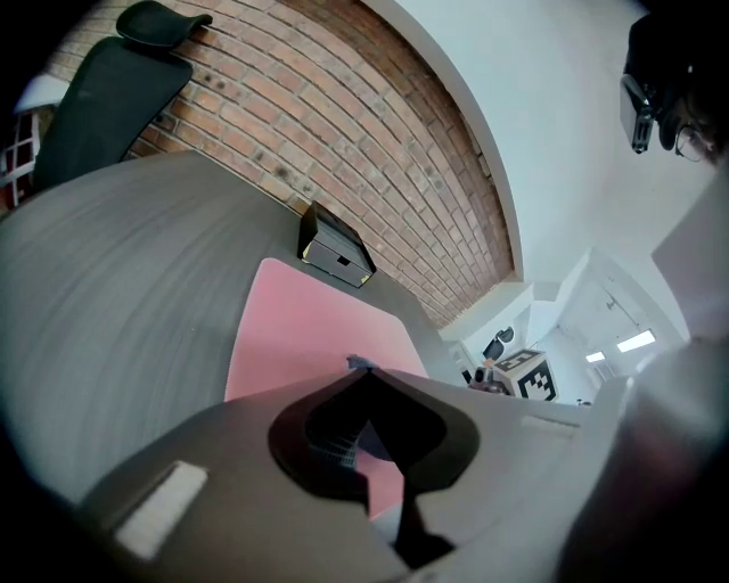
checking depth order, the spot at x=302, y=195 or the spot at x=453, y=197 nearer the camera?
The spot at x=302, y=195
Tell me the distance between the spot at x=263, y=252 and the spot at x=346, y=228. Measure in cm.
33.4 cm
Depth to the spot at x=346, y=228, please. Measure in cm.
57.2 cm
Estimate depth: the spot at x=378, y=290. Measure in cm.
61.0 cm
Can you see whether the spot at x=250, y=334 or the spot at x=263, y=252 is farther from the camera?
The spot at x=263, y=252
